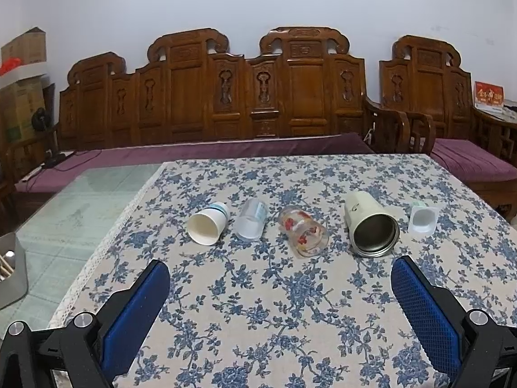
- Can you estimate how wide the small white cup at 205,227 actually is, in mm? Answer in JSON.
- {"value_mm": 59}
